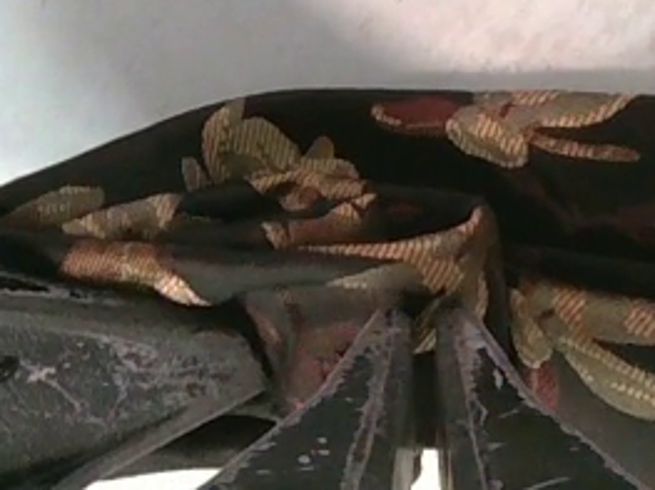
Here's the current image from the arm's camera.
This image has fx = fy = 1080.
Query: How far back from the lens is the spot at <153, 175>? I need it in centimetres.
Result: The depth is 16.8 centimetres.
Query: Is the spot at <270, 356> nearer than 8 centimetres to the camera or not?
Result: No.
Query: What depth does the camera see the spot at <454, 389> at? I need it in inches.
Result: Roughly 4.5 inches.
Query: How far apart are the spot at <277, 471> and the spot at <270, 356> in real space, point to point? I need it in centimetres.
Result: Estimated: 5.7 centimetres.
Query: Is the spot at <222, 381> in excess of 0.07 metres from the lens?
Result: Yes.
